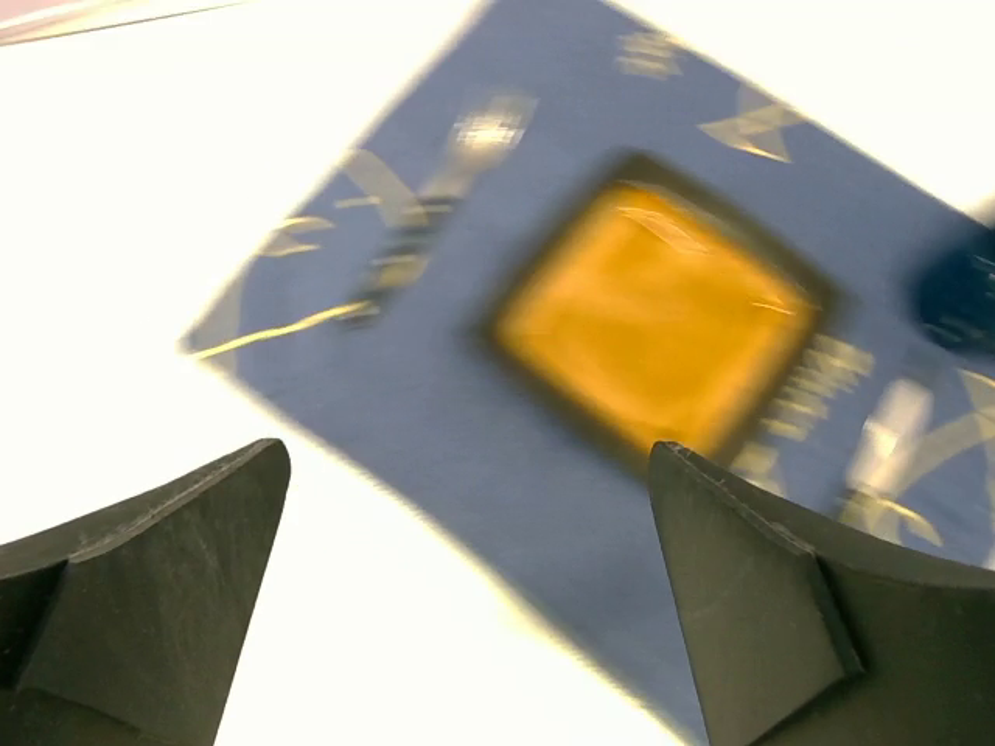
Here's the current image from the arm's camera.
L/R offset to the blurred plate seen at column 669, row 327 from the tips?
130 millimeters to the right
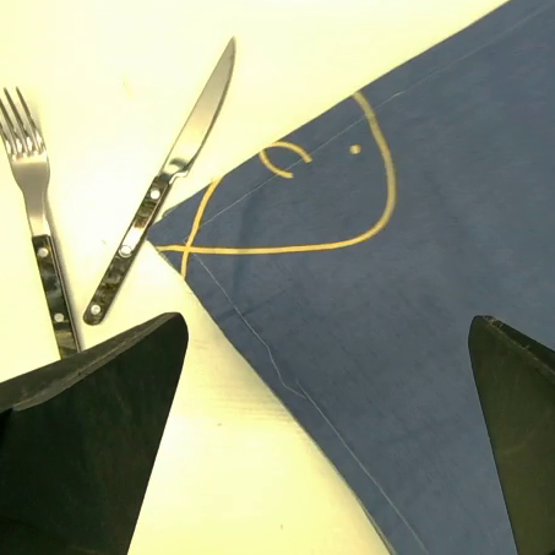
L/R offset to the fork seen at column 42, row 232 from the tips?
207 millimeters to the left
